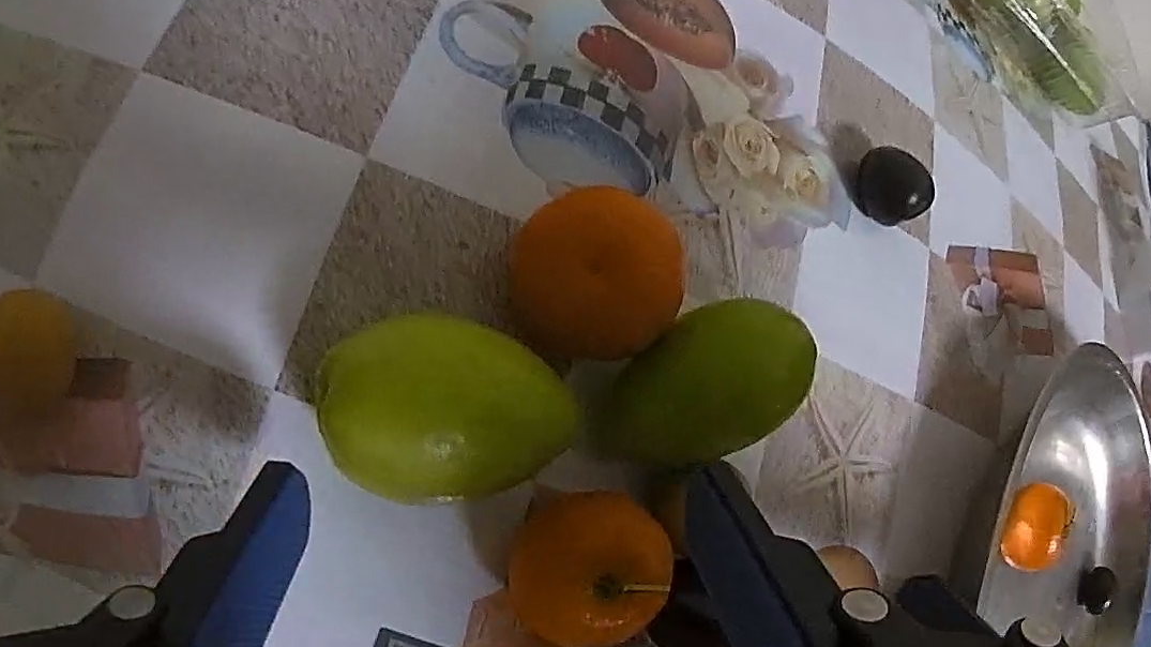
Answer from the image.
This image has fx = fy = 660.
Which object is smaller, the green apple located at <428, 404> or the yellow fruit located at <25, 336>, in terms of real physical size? the yellow fruit
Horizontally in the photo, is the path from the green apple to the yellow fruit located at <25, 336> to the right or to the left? left
